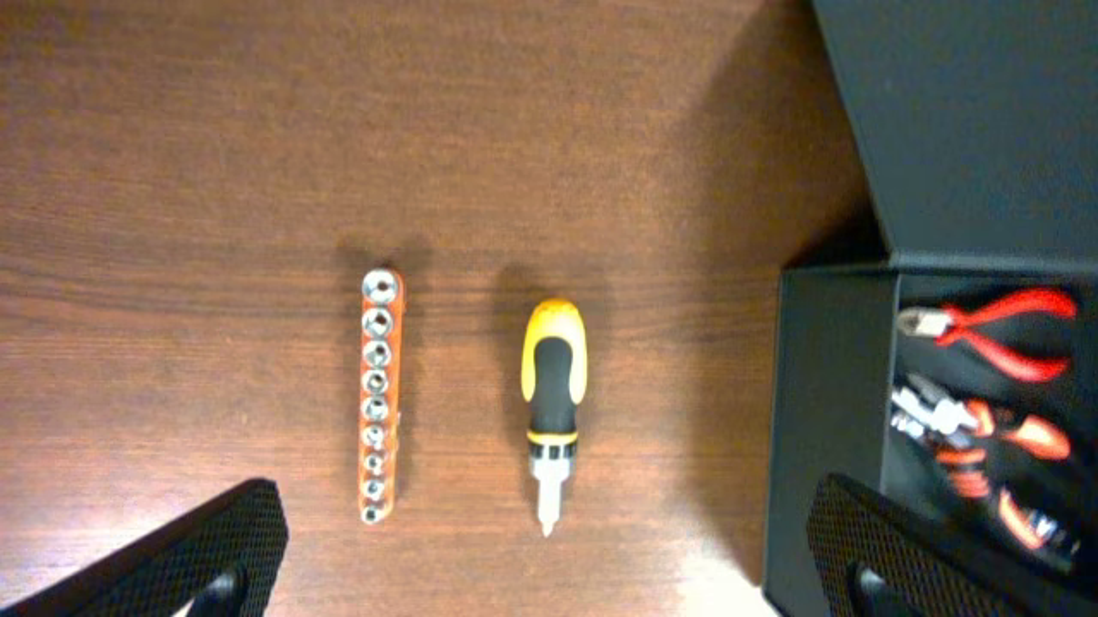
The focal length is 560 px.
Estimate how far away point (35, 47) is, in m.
0.249
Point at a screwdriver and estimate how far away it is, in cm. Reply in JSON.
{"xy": [555, 348], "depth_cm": 25.5}
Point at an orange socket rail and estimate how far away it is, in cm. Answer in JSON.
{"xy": [383, 283], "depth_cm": 25.9}
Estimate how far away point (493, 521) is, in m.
0.287
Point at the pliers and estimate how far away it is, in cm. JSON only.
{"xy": [944, 323], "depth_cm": 29.9}
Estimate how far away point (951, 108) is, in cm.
25.4
